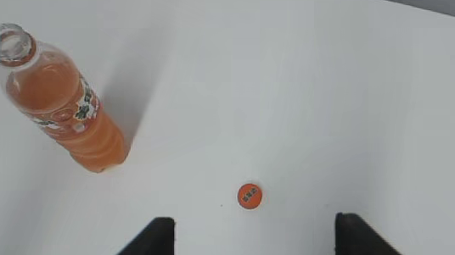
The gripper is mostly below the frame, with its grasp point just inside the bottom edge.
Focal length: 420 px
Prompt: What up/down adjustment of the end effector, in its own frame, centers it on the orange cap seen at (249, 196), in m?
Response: Down by 0.169 m.

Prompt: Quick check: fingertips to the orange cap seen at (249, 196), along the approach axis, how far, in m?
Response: ~0.333 m.

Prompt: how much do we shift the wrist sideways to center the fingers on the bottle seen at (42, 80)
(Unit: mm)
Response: Left by 166 mm.

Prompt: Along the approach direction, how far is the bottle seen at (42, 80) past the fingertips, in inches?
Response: ~9.2 in.

